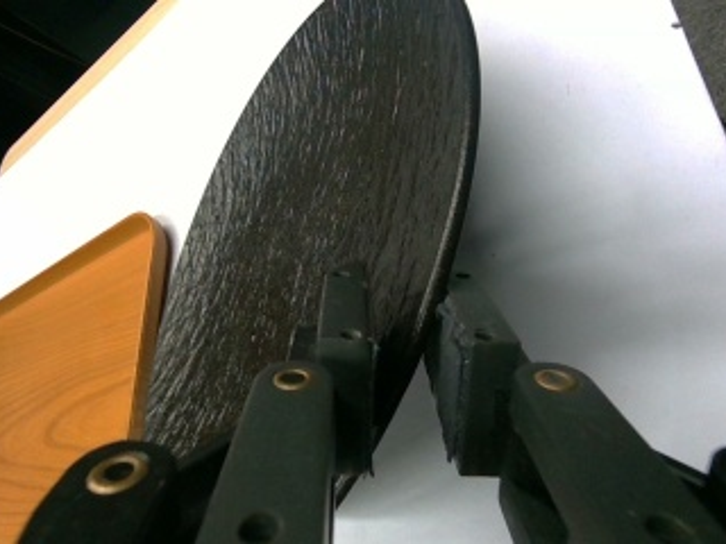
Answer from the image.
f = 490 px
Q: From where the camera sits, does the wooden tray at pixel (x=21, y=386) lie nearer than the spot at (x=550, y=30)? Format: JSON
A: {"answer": false}
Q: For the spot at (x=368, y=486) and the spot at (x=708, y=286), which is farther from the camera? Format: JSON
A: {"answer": "spot at (x=368, y=486)"}
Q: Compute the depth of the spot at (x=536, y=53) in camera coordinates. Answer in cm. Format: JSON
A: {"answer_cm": 17.3}
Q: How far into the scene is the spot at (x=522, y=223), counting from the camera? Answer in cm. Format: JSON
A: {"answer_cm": 15.6}
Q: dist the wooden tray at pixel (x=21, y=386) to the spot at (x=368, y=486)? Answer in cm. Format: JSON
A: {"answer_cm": 32.2}
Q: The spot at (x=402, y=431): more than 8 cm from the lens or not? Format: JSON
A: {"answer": true}
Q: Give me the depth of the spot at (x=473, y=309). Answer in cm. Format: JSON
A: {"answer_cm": 8.4}
